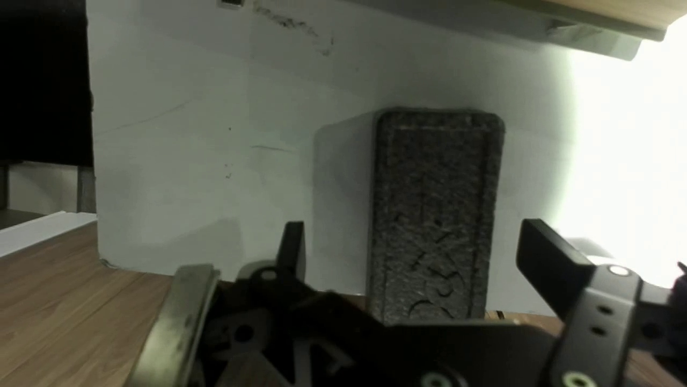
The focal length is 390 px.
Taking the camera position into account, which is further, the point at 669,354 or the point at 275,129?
the point at 275,129

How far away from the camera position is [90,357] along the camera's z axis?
23.03 inches

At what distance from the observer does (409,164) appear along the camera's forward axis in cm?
17.6

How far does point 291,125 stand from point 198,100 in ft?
0.16

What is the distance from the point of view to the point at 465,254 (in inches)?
7.05

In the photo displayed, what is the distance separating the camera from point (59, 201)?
1.23 metres

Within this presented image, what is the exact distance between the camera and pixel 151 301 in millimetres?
766

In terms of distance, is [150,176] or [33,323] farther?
[33,323]

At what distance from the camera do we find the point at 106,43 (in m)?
0.19

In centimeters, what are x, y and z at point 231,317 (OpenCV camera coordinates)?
(-3.1, 3.5, 11.0)

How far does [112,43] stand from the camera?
0.633ft

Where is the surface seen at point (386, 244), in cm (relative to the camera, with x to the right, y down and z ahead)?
(2.0, 2.3, 17.9)

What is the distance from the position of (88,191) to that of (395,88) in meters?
1.31

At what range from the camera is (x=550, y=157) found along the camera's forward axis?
18.5 cm

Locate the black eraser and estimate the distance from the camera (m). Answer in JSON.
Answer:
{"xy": [434, 215], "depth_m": 0.177}

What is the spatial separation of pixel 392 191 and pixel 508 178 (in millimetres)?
58

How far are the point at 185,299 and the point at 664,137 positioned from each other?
8.23 inches

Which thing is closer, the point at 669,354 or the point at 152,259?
the point at 669,354
